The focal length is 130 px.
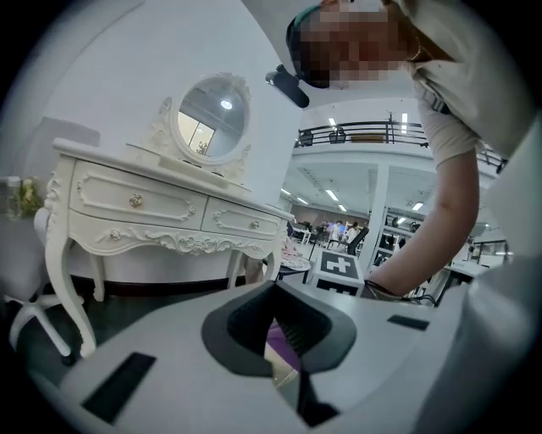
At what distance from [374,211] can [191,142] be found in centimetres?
269.7

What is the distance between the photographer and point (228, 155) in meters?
0.756

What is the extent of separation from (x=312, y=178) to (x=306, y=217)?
2181mm

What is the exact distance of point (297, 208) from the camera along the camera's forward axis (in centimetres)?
607.3

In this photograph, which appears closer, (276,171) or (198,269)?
(198,269)

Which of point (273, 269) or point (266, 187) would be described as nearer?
point (273, 269)

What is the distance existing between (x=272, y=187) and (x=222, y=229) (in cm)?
77.3

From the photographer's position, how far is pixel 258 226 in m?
0.541

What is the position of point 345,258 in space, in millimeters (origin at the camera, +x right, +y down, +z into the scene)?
(111, 62, 167)

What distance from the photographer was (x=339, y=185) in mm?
4147

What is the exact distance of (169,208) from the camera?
302 millimetres

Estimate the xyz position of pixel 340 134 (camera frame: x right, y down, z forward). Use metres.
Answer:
(1.852, -2.199, 2.815)

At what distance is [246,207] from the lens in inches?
18.90

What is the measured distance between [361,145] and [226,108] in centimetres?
276.1

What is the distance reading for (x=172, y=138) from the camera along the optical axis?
0.505 metres

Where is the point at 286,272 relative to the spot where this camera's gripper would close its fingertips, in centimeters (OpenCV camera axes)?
(9.0, 28.2, 62.1)

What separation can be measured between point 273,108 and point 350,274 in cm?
126.7

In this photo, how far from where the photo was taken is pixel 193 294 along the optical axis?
0.776 m

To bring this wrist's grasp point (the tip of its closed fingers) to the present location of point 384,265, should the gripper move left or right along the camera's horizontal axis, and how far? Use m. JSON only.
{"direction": "right", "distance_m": 0.172}

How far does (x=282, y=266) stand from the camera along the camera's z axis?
30.44 inches

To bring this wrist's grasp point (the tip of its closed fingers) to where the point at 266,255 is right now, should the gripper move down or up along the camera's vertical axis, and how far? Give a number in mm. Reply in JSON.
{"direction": "down", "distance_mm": 138}

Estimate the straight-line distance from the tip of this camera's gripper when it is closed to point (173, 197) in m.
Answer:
0.351

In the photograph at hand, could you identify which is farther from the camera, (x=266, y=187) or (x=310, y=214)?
(x=310, y=214)

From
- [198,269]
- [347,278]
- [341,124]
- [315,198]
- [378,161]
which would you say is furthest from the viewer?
[315,198]

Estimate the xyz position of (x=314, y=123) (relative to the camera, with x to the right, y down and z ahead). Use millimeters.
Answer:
(1602, -3393, 3899)

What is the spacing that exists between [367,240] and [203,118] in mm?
2707

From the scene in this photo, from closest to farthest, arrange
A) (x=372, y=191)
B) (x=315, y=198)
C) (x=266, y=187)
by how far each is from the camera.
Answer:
(x=266, y=187), (x=372, y=191), (x=315, y=198)
